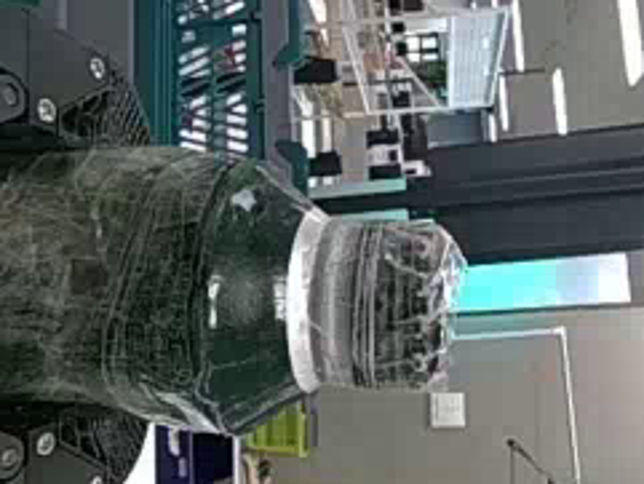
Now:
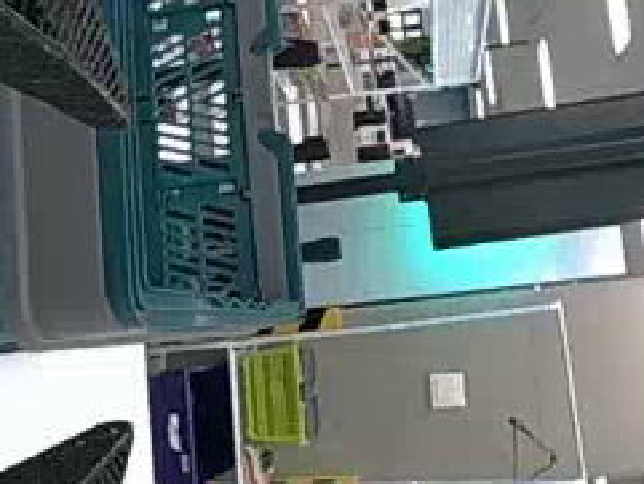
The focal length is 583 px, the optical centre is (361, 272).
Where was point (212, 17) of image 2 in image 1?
[238, 31]
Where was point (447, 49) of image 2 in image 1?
[462, 73]
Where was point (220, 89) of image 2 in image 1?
[239, 100]
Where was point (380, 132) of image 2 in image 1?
[393, 151]
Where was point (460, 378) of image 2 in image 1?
[461, 398]
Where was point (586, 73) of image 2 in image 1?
[599, 103]
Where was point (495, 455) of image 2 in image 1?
[492, 477]
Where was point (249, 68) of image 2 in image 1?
[271, 80]
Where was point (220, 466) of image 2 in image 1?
[217, 474]
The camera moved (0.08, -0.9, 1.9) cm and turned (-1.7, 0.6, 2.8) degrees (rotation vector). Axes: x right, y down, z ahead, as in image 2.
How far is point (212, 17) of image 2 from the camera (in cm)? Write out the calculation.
Match in image 1: (238, 31)
Lens distortion: small
Without the rotation = (238, 31) rotated by (1.7, -0.6, -2.8) degrees = (218, 16)
Parallax in x = 218 - 212 = 6 px, too small to triangulate
Depth ≈ 56.1 cm
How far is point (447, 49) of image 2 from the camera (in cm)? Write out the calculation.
Match in image 1: (462, 73)
Lens distortion: small
Without the rotation = (462, 73) rotated by (1.7, -0.6, -2.8) degrees = (446, 49)
Parallax in x = 446 - 447 = -1 px, too small to triangulate
Depth ≈ 216.2 cm
